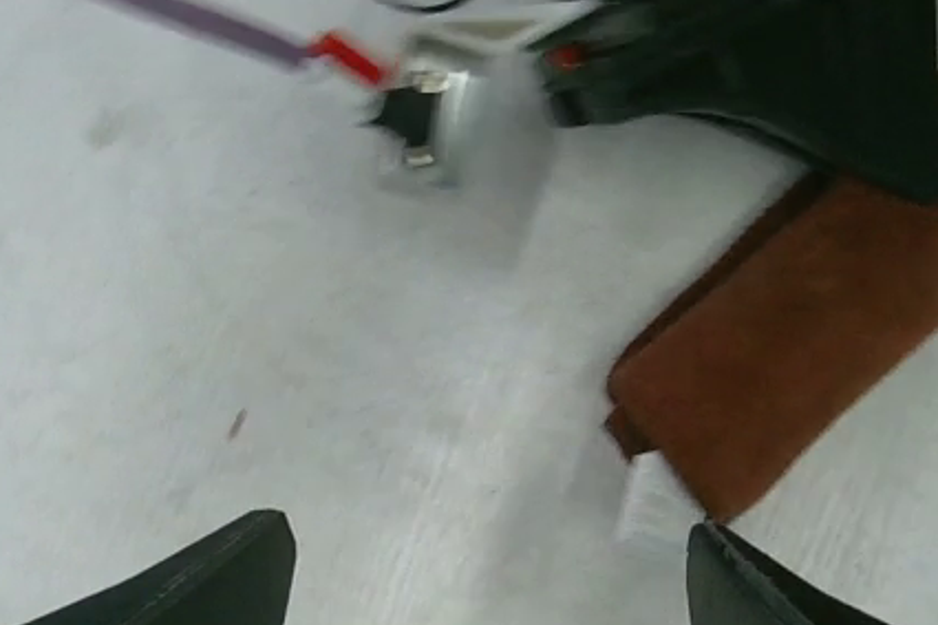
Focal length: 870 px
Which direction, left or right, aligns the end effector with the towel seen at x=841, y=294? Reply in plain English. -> Confirmed: right.
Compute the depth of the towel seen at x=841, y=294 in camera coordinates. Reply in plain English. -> 27.3 cm, roughly.
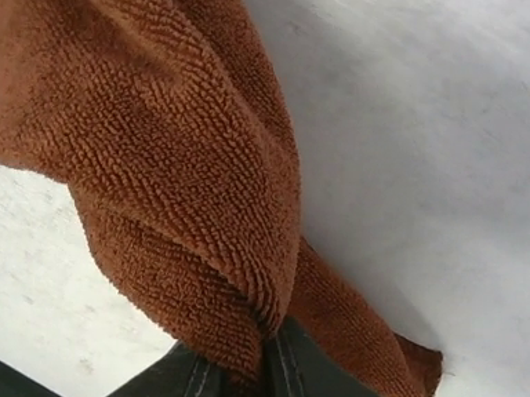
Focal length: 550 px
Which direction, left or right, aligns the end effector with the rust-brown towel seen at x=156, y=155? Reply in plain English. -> Confirmed: left.
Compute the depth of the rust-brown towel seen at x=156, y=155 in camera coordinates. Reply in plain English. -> 11.1 cm, roughly.
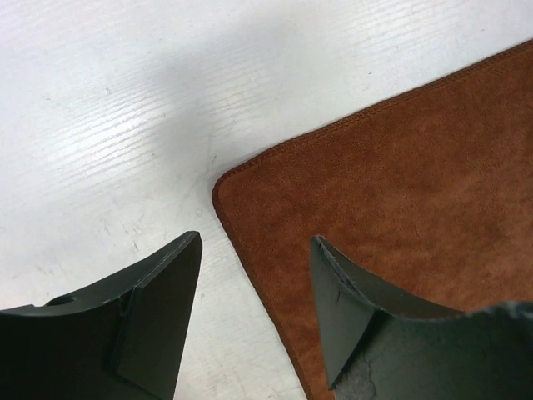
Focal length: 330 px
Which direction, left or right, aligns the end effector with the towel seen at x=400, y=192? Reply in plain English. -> Confirmed: right.
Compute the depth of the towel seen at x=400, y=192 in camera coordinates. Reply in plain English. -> 26.4 cm, roughly.
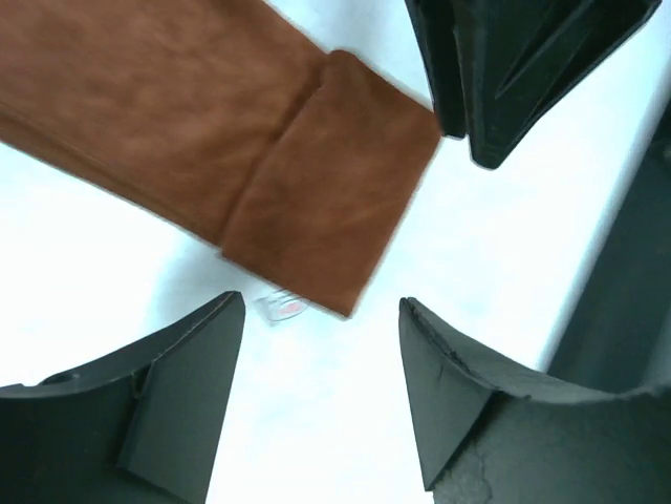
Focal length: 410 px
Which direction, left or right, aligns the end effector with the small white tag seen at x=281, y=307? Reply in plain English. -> Confirmed: left.
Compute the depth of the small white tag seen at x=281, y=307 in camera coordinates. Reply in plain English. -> 27.3 cm, roughly.
